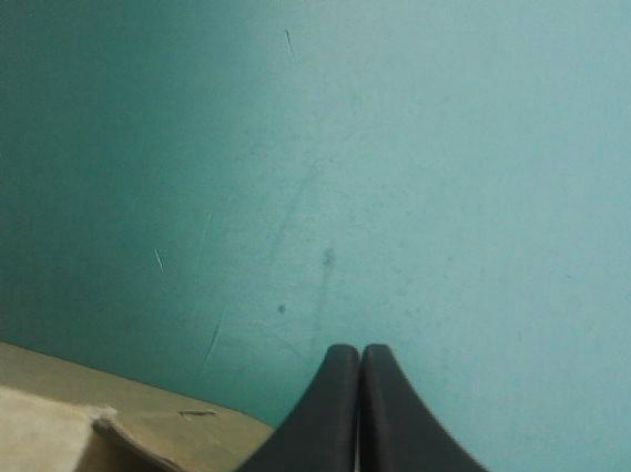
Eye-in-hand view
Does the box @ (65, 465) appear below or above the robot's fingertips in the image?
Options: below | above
below

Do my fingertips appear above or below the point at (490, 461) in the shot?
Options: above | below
above

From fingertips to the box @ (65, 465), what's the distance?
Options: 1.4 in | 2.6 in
2.6 in

